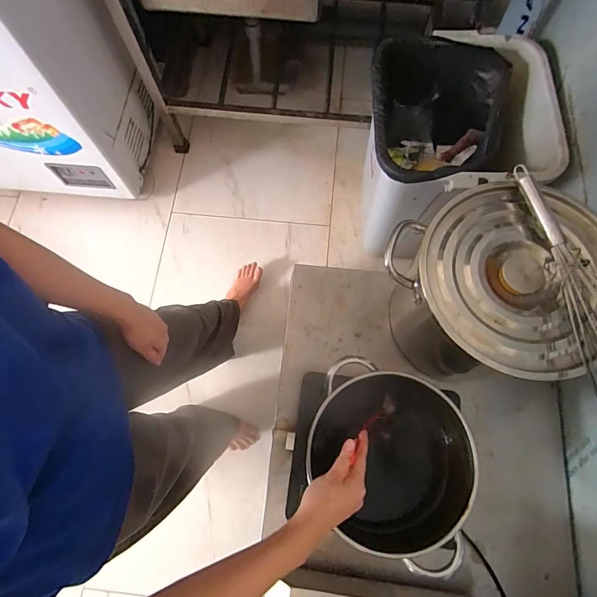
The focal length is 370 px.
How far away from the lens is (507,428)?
30.50 inches

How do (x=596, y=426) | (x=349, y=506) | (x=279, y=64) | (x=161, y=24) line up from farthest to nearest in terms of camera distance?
(x=279, y=64) → (x=161, y=24) → (x=596, y=426) → (x=349, y=506)

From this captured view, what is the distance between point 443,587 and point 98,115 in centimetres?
135.7

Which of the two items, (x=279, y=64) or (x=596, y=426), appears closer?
(x=596, y=426)

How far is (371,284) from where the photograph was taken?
2.857 ft

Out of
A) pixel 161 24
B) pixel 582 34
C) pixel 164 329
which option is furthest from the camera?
pixel 161 24

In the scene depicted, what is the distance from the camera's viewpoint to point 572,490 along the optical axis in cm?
72.0

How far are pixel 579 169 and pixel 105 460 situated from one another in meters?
1.058

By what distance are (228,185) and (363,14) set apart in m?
0.872

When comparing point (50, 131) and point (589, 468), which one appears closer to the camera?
point (589, 468)

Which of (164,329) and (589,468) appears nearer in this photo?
(164,329)

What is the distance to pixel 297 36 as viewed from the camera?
1.539 meters

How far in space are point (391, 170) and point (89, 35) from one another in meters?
0.847

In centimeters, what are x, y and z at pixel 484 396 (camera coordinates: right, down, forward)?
(40.4, 21.2, 80.0)

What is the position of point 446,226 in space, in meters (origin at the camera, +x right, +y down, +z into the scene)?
(0.235, -0.114, 0.586)

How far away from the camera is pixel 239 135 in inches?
55.60

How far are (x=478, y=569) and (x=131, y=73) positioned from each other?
152.7cm

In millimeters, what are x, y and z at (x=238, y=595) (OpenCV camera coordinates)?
(-57, 286, 356)

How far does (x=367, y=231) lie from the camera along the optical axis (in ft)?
4.252

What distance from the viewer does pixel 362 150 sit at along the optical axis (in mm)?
1279

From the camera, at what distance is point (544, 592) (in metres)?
0.667

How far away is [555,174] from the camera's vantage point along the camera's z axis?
2.618ft

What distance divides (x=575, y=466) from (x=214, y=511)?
888 mm
